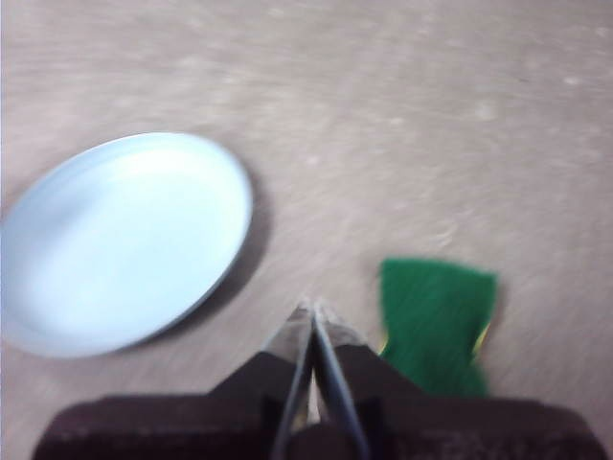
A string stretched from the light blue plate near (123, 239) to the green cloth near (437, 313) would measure 25 centimetres.
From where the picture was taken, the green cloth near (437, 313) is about 25 centimetres away.
